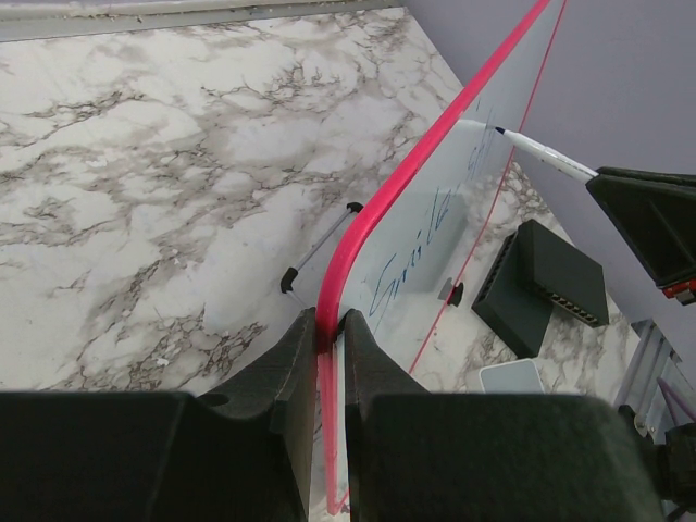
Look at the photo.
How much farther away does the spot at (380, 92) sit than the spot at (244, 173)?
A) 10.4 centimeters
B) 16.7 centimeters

B

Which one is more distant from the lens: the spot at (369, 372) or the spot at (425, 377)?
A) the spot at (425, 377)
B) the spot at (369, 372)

A

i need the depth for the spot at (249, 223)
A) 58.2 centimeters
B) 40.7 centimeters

B

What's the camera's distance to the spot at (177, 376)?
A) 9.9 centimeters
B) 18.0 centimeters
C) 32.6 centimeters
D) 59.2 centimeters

C

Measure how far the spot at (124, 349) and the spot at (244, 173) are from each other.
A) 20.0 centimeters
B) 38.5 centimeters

A

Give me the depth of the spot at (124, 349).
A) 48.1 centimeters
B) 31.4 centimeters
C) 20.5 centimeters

B

